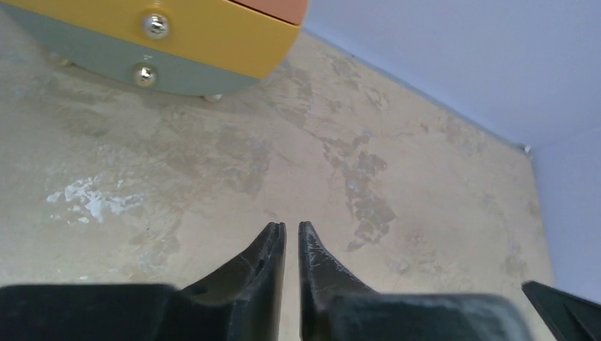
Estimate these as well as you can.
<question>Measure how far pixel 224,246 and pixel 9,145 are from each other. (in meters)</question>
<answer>0.219 m</answer>
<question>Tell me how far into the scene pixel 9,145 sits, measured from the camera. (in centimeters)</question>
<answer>29.5 cm</answer>
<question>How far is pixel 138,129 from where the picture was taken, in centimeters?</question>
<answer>35.5 cm</answer>
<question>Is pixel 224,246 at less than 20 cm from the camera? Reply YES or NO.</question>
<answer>NO</answer>
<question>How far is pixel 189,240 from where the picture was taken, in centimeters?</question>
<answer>34.7 cm</answer>
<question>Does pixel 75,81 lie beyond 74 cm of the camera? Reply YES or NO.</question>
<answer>NO</answer>
